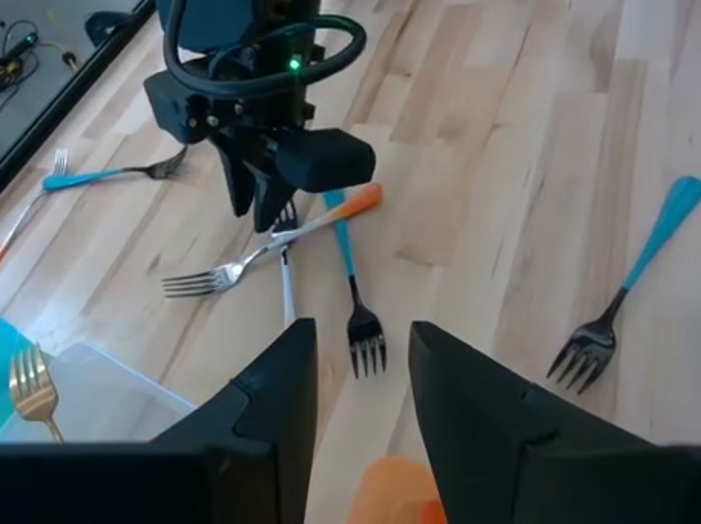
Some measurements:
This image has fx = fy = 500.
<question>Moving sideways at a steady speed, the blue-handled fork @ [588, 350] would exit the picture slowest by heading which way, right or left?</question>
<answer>Left.</answer>
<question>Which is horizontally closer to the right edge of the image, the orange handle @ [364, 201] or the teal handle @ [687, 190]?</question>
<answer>The teal handle.</answer>
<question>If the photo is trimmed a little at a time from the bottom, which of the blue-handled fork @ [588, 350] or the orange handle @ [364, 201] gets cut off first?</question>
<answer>The blue-handled fork.</answer>
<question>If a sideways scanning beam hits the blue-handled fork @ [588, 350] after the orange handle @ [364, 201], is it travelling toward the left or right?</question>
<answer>Right.</answer>
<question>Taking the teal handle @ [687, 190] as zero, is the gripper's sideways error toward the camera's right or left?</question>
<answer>Left.</answer>
